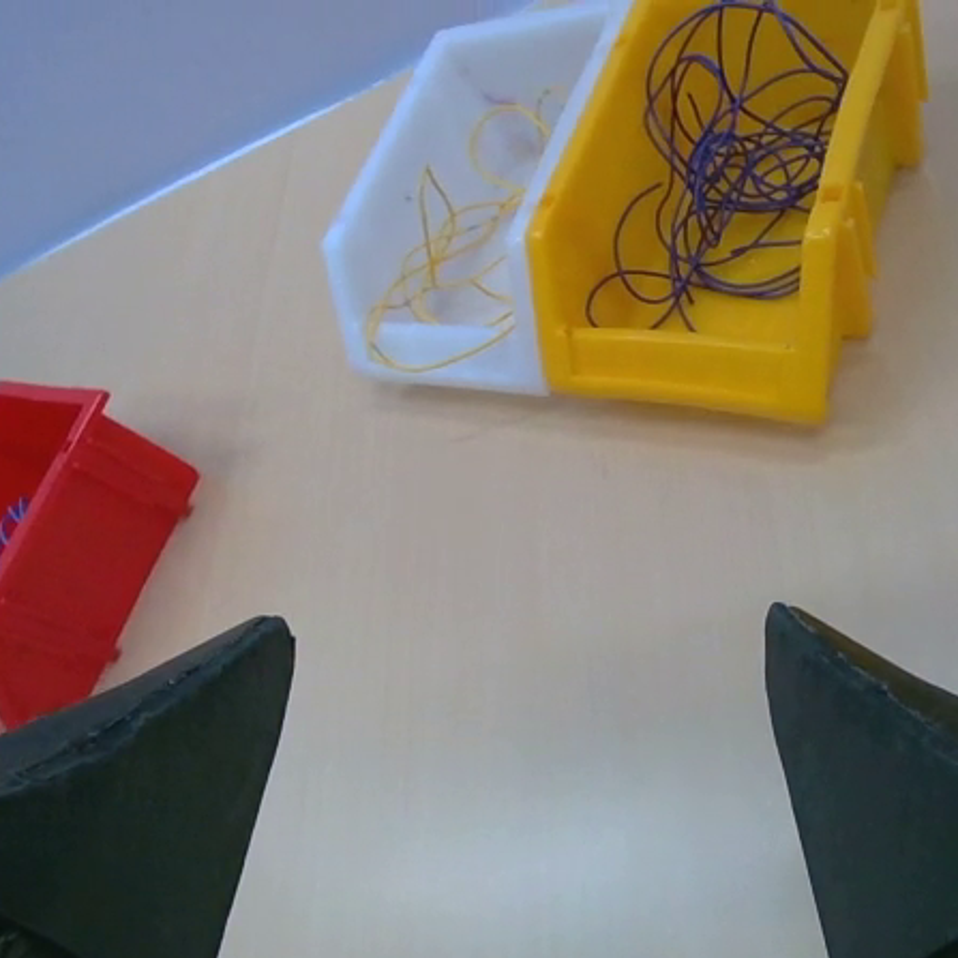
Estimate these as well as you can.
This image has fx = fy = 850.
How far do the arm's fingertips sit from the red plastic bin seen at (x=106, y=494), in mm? 376
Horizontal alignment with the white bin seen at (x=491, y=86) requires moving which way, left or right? left
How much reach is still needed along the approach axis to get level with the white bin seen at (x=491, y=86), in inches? 14.6
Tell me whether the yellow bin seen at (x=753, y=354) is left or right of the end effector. right
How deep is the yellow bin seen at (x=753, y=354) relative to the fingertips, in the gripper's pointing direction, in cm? 15.2
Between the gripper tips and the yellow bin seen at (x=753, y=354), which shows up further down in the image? the gripper tips
